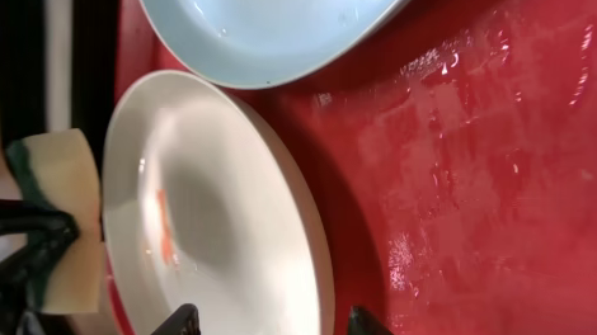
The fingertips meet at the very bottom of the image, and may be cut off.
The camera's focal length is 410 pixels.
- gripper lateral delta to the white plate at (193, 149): left: 42 mm
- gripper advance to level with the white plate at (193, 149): 128 mm
